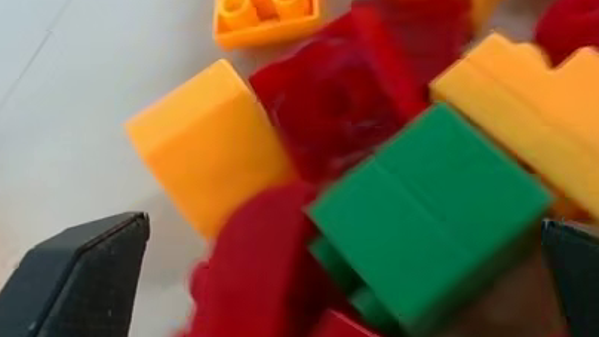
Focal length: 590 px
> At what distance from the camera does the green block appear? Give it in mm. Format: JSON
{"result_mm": 108}
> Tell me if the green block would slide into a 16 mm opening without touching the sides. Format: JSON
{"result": false}
